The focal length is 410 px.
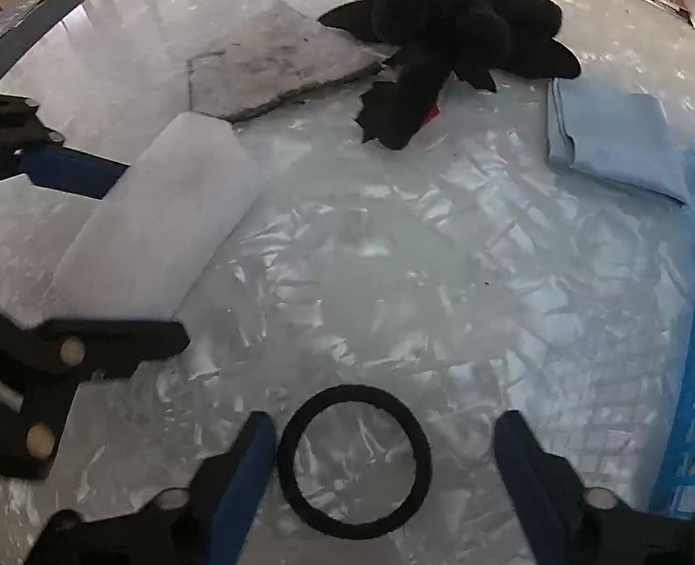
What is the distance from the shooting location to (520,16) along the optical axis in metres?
0.15

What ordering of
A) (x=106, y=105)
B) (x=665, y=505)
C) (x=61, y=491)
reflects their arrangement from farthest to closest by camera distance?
(x=106, y=105), (x=61, y=491), (x=665, y=505)

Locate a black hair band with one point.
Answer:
(356, 462)

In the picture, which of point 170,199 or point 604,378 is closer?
point 604,378

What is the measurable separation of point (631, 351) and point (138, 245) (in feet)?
0.58

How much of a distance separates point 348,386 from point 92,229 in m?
0.11

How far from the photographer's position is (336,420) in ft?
0.38

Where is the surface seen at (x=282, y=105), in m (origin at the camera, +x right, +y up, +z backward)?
(-0.031, 0.082, -0.174)

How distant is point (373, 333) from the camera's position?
0.411ft

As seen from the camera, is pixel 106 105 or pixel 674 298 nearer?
pixel 674 298

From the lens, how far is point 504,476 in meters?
0.09

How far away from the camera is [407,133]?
0.15 metres

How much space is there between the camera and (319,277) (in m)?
0.14

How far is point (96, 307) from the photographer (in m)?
0.13

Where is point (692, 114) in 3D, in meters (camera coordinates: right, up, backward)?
(0.201, 0.108, -0.161)

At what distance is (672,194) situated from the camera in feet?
0.43

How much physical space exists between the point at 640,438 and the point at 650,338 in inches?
1.44

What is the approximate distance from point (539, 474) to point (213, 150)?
0.15m
